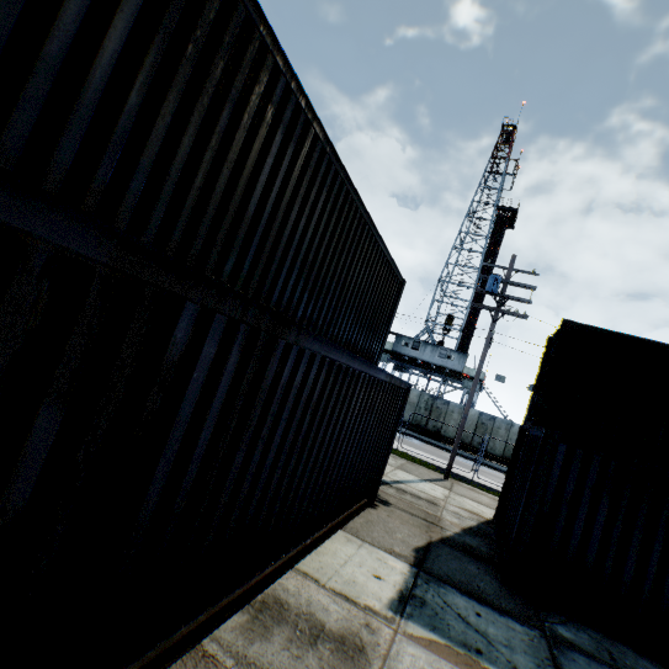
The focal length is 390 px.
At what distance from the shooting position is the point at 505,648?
5.17m

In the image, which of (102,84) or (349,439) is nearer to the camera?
(102,84)

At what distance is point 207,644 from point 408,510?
7123 mm

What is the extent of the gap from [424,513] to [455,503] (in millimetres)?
2797

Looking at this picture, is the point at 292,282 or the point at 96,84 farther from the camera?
the point at 292,282

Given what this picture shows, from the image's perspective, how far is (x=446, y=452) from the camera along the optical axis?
27657mm

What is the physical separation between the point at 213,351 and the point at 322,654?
340cm

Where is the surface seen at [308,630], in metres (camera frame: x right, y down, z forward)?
(-0.27, 3.18, 4.29)

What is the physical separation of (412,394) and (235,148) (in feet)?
101

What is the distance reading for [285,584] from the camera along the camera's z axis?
4.98 meters

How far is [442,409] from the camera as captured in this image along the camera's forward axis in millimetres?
32241

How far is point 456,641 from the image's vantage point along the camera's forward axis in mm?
4975

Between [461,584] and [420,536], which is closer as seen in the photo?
[461,584]

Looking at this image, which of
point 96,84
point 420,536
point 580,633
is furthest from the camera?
point 420,536

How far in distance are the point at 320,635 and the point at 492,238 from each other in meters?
47.1

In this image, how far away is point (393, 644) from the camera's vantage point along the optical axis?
14.8 feet

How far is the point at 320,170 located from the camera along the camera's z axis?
607 centimetres

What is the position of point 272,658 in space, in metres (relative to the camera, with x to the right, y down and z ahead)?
(-0.57, 3.03, 3.74)

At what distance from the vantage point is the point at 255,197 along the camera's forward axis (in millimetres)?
4906

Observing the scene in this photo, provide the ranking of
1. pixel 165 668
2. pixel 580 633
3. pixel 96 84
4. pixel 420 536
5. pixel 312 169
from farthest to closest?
pixel 420 536
pixel 580 633
pixel 312 169
pixel 165 668
pixel 96 84

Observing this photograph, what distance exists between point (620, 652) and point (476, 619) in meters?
2.66

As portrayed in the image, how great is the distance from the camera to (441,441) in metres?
31.7

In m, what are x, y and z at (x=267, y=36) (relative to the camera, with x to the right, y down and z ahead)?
(-0.72, -3.27, 4.31)
